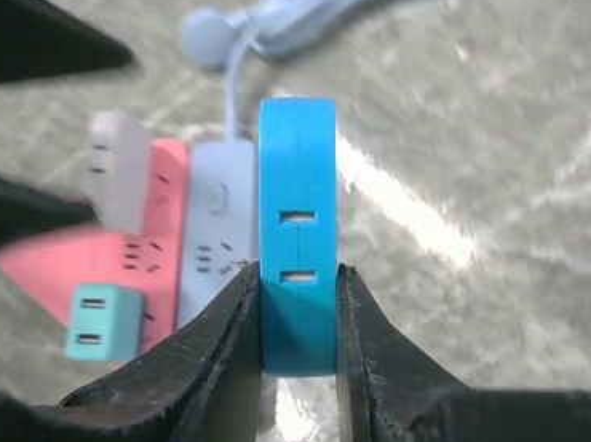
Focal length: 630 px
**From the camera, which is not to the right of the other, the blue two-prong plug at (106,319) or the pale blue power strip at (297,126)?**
the blue two-prong plug

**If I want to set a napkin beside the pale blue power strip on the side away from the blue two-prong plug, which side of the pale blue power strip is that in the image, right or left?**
right

